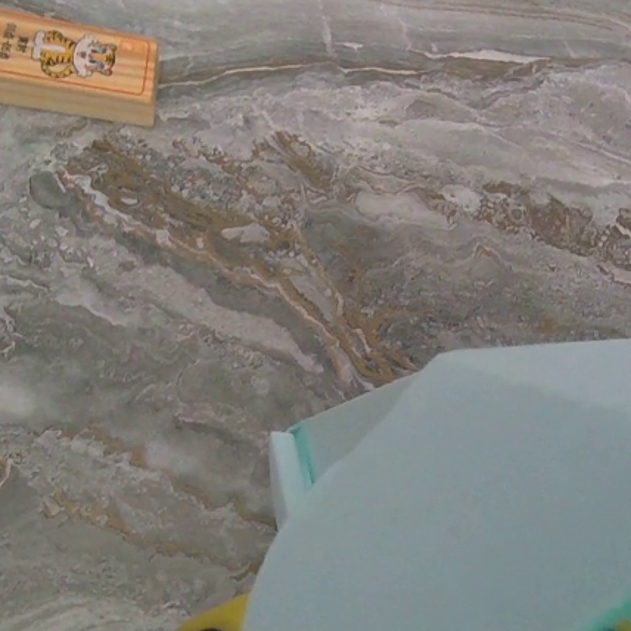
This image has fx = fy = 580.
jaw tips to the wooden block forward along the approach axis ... 150 mm
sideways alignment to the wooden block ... left by 119 mm
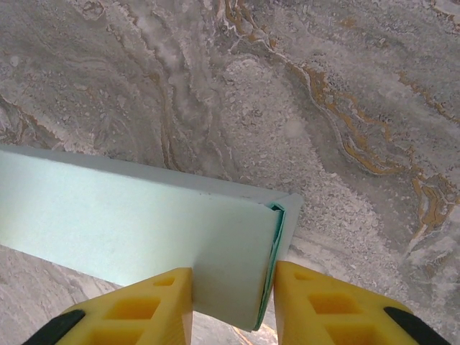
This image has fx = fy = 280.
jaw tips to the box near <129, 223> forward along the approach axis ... 15 mm
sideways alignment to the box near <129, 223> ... left by 38 mm
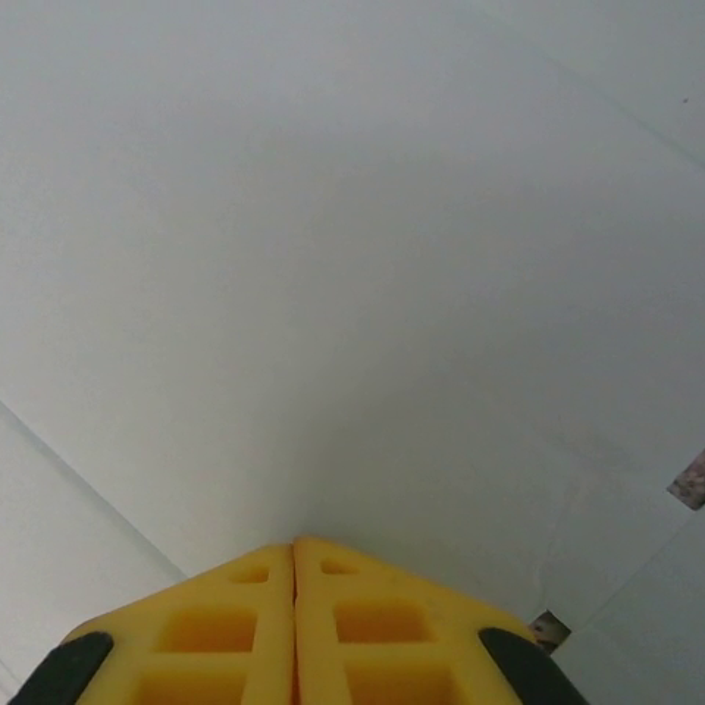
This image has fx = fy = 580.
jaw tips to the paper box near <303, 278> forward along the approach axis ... 21 mm
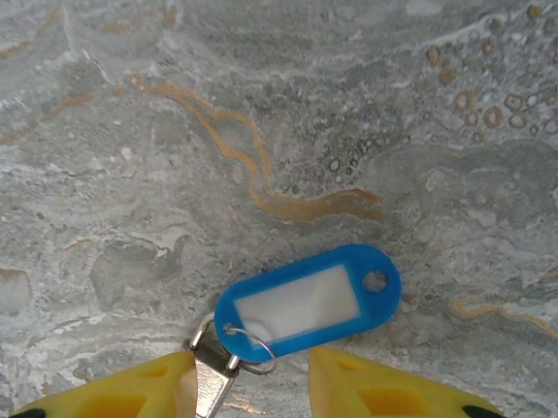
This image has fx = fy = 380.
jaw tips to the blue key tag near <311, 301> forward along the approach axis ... 9 mm
